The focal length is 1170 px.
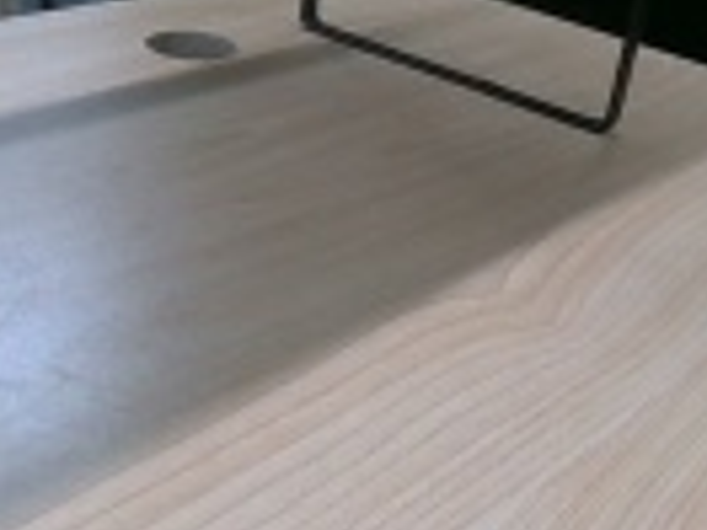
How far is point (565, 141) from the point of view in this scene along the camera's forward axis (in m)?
0.685

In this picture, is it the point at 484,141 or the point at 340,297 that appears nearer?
the point at 340,297

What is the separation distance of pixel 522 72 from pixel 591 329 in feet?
1.200

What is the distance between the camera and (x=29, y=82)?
0.678 metres

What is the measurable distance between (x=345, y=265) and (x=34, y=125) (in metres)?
0.209

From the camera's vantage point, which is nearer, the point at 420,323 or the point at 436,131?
the point at 420,323

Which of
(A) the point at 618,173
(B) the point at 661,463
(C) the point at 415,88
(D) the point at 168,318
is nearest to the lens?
(B) the point at 661,463

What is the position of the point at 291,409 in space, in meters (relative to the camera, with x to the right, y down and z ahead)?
(-0.021, 0.050, 0.402)

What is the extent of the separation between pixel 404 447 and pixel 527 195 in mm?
246

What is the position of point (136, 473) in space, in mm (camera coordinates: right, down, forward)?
(-68, 65, 360)

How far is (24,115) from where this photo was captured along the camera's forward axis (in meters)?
0.630

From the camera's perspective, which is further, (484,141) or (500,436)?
(484,141)

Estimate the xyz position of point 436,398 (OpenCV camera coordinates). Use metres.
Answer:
(0.030, 0.049, 0.420)

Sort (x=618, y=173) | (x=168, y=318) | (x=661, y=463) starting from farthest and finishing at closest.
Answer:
(x=618, y=173)
(x=168, y=318)
(x=661, y=463)

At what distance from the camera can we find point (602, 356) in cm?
46.1

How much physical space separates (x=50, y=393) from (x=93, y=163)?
208mm

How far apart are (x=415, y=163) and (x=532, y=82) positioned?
19.3cm

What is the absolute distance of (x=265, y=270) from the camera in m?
0.496

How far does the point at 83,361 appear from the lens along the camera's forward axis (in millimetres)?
416

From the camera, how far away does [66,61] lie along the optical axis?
2.359ft

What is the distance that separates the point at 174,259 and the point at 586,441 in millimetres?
193

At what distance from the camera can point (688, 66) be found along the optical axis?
2.852ft

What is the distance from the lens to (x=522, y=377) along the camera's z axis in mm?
440
